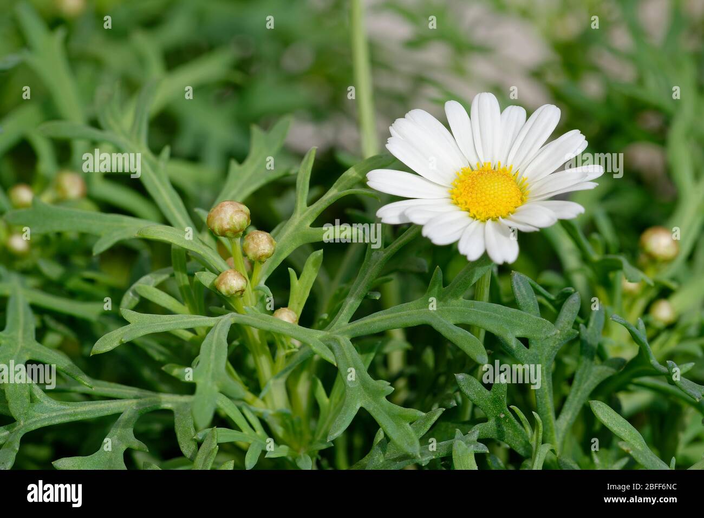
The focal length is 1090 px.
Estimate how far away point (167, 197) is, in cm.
19.2
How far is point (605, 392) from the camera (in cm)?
18.2
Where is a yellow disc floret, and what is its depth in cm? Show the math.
Pixel: (488, 191)
Opposite edges: (450, 190), (527, 192)
Size in the image = sqrt((527 - 450)**2 + (192 - 190)**2) = 77 px
True size ~ 1.2 cm
Distance = focal length * true size / size in the image = 1090 * 1.2 / 77 = 17.0 cm
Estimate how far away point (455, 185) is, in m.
0.172
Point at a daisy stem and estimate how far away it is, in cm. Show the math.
Pixel: (481, 297)
Opposite edges: (476, 337), (487, 269)
Size in the image = sqrt((487 - 476)**2 + (337 - 269)**2) = 69 px
True size ~ 1.1 cm
Distance = focal length * true size / size in the image = 1090 * 1.1 / 69 = 17.4 cm
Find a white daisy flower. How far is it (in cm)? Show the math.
Pixel: (483, 175)
Opposite edges: (366, 182), (601, 169)
Size in the image = sqrt((601 - 366)**2 + (182 - 169)**2) = 235 px
True size ~ 3.6 cm
Distance = focal length * true size / size in the image = 1090 * 3.6 / 235 = 16.7 cm
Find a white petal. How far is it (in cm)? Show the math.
Pixel: (404, 184)
Opposite edges: (366, 177), (448, 194)
Size in the image = sqrt((448 - 366)**2 + (194 - 177)**2) = 84 px
True size ~ 1.3 cm
Distance = focal length * true size / size in the image = 1090 * 1.3 / 84 = 16.9 cm
